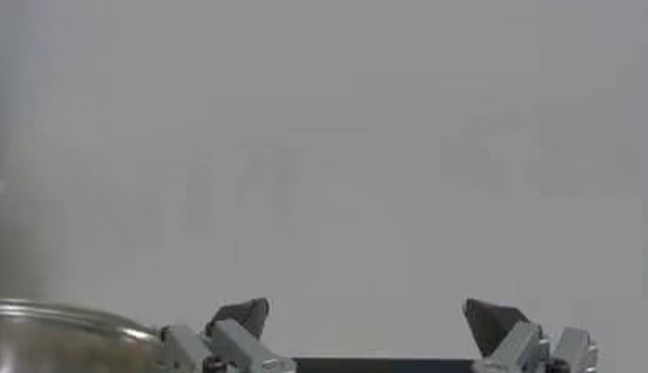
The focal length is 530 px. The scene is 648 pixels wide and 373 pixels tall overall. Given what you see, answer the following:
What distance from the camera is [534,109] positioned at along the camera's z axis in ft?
1.463

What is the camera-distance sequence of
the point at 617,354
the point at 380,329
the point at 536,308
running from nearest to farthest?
the point at 617,354, the point at 536,308, the point at 380,329

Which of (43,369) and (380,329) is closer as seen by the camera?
(43,369)

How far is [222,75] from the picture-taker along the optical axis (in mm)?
695

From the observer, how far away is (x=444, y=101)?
0.501 metres

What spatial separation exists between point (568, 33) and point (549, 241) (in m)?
0.176

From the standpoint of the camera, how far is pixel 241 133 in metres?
0.671

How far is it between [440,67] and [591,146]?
6.41 inches

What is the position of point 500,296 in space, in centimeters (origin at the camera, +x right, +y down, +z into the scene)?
(15.2, 9.5, 44.5)

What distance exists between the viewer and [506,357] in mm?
161

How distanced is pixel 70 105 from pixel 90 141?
2.90 inches

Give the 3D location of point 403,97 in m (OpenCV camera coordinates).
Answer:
(0.081, -0.090, 0.530)

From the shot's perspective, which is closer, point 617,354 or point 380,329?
point 617,354

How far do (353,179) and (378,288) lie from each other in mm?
117

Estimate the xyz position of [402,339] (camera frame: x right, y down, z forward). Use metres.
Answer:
(0.075, 0.146, 0.499)

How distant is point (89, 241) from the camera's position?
78.2cm

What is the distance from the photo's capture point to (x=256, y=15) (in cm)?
67.5

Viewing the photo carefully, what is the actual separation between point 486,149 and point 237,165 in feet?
1.059

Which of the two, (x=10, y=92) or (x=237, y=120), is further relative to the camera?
(x=10, y=92)

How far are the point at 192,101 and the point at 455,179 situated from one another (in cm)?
39.2

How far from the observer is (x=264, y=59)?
2.168ft

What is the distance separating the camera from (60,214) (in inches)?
31.45

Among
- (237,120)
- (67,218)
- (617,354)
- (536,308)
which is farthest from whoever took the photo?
(67,218)
